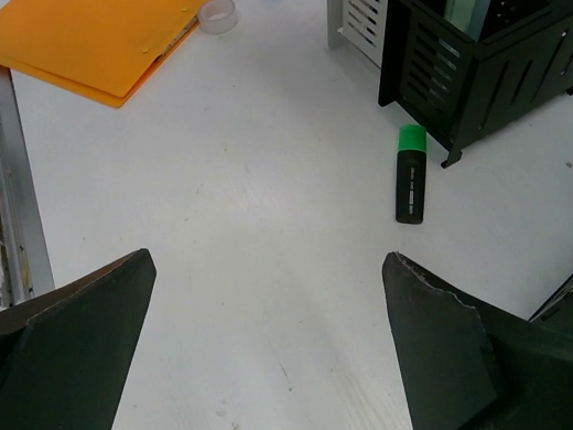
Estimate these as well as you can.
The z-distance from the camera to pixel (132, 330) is 13.2 cm.
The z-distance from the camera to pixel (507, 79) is 35.0 cm.
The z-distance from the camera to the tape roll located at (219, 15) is 57.6 cm.
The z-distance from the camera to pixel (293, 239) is 39.5 cm.
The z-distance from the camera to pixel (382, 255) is 37.8 cm.
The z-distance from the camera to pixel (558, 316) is 27.1 cm.
